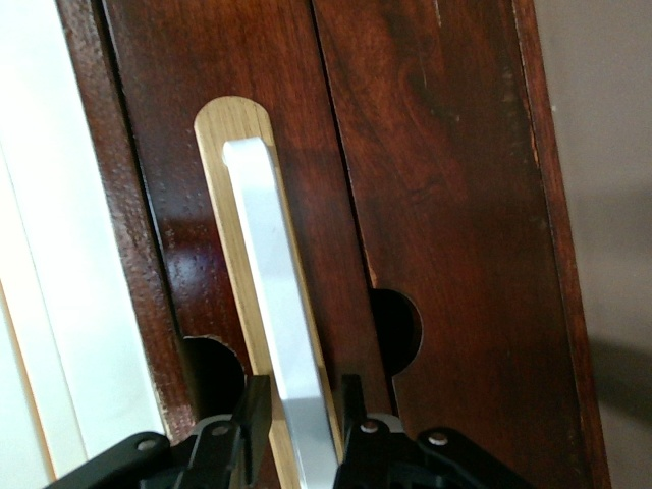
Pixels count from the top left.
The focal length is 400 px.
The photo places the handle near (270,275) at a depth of 13 cm.
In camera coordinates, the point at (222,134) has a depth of 15 cm.
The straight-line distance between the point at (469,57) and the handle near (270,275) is 14 cm.
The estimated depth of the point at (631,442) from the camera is 20 cm.
